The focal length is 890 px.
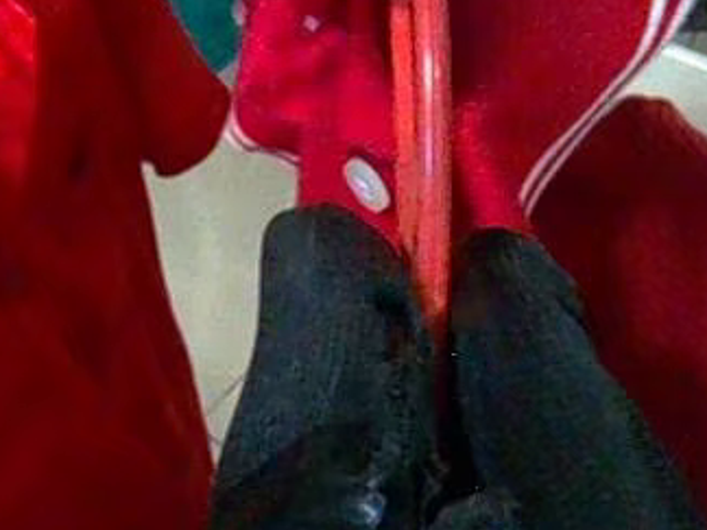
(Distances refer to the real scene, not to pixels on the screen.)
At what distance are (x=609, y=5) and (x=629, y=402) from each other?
0.065m

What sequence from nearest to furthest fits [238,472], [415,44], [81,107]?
1. [238,472]
2. [415,44]
3. [81,107]

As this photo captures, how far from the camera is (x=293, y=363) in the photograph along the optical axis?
2.68 inches

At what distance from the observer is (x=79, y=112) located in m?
0.363

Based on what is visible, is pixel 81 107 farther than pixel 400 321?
Yes

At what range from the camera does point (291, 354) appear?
2.72 inches

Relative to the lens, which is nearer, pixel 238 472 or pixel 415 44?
pixel 238 472

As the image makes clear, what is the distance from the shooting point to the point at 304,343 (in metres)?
0.069

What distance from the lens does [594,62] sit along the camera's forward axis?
118 millimetres

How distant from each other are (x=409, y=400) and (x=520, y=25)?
0.224 feet

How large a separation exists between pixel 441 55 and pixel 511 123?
3.1 cm

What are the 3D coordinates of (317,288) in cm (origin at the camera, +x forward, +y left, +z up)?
(7.4, 0.3, -0.2)

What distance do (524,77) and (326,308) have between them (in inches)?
2.41

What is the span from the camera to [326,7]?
12.7 cm

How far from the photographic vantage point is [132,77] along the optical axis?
1.348ft

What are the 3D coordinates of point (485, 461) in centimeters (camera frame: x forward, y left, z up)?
(6.5, -0.9, -1.4)

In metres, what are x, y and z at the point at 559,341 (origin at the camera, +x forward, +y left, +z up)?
(0.071, -0.016, -0.006)

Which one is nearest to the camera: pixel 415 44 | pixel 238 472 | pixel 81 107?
pixel 238 472

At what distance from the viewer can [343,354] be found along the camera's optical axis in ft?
0.223

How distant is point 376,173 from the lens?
0.352 ft
